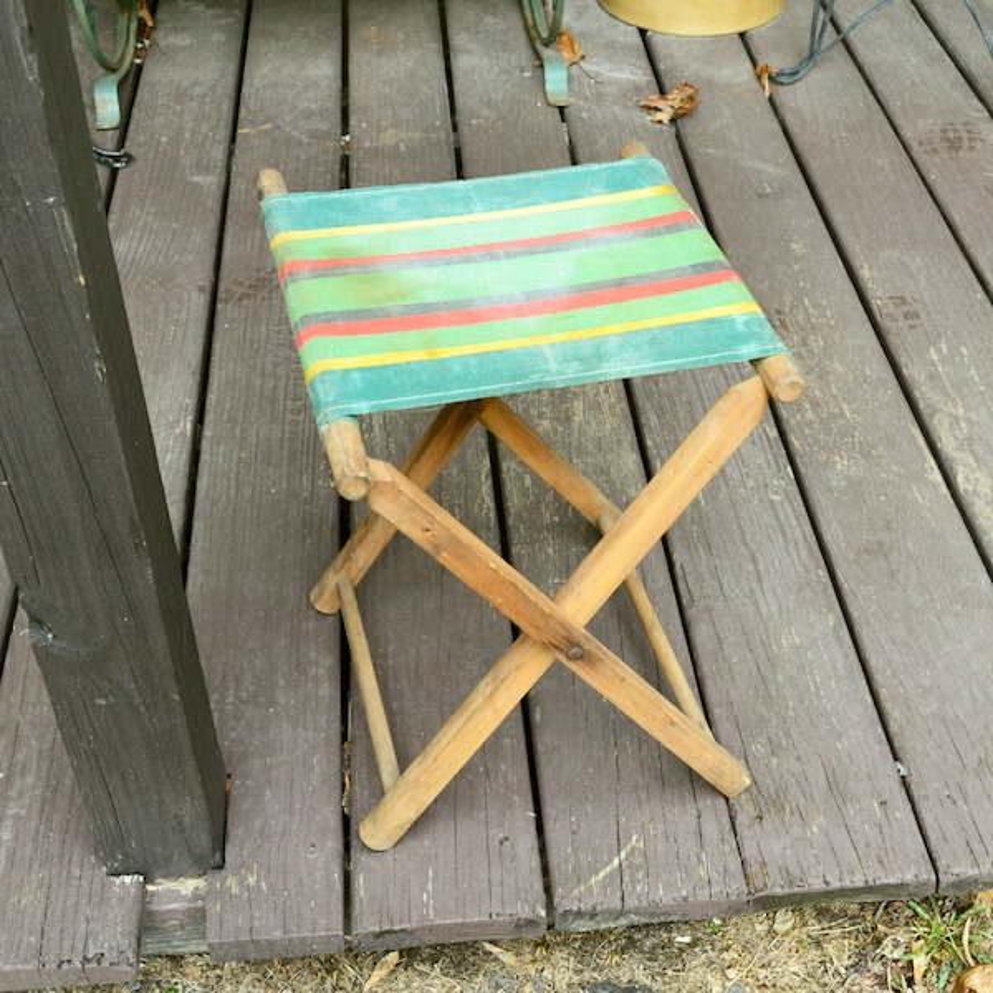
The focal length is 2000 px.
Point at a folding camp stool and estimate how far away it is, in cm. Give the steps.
Position in the image: (498, 340)
Edge pixels: (494, 181), (518, 702)
Size in pixels = √((518 - 494)² + (702 - 181)²) = 522 px
Actual size ≈ 38.3 cm
Distance = focal length × actual size / size in pixels = 2000 × 38.3 / 522 = 146.7 cm
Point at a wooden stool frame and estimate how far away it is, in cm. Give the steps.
Position in the image: (518, 593)
Edge pixels: (369, 712), (796, 369)
Size in pixels = √((796 - 369)² + (712 - 369)²) = 548 px
Actual size ≈ 40.0 cm
Distance = focal length × actual size / size in pixels = 2000 × 40.0 / 548 = 146.0 cm
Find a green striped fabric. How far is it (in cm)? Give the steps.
Position in the image: (505, 287)
Edge pixels: (287, 292), (738, 282)
Size in pixels = √((738 - 287)² + (292 - 282)²) = 451 px
Actual size ≈ 33.3 cm
Distance = focal length × actual size / size in pixels = 2000 × 33.3 / 451 = 147.7 cm
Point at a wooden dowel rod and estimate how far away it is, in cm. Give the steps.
Position in the image: (368, 687)
Edge pixels: (343, 580), (391, 788)
Size in pixels = √((391 - 343)² + (788 - 580)²) = 213 px
Actual size ≈ 17.2 cm
Distance = focal length × actual size / size in pixels = 2000 × 17.2 / 213 = 161.5 cm
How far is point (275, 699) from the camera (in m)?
1.641
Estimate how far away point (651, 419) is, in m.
1.923
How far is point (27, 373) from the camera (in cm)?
120.8
